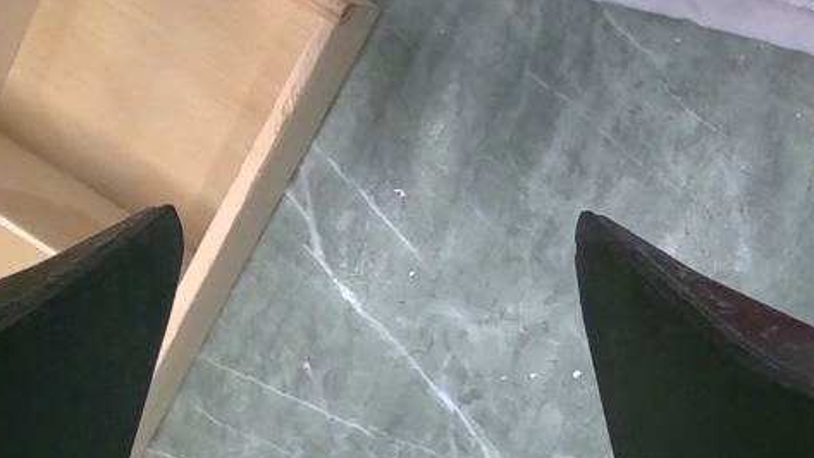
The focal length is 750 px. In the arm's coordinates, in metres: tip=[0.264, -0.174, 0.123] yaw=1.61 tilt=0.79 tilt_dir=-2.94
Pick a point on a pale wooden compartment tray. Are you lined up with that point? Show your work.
Pale wooden compartment tray: at (4, 57)
Spot straight below the gripper: (441, 156)
Error right in the picture ≈ -0.158 m
Error up in the picture ≈ 0.032 m
Picture right, in the arm's axes = (cos(yaw), sin(yaw)) = (cos(1.61), sin(1.61)) = (-0.039, 0.999)
Picture up, in the arm's axes = (-sin(yaw), cos(yaw)) = (-0.999, -0.039)
Move = error right * picture right + error up * picture up = -0.158 * (-0.039, 0.999) + 0.032 * (-0.999, -0.039) = (-0.026, -0.159) m
Goal = tip + move = (0.264, -0.174) + (-0.026, -0.159) = (0.238, -0.333) m
Length of the move = sqrt((-0.026)^2 + (-0.159)^2) = 0.161 m
Lined up (within 0.02 m)? 0.161 >= 0.02, so no
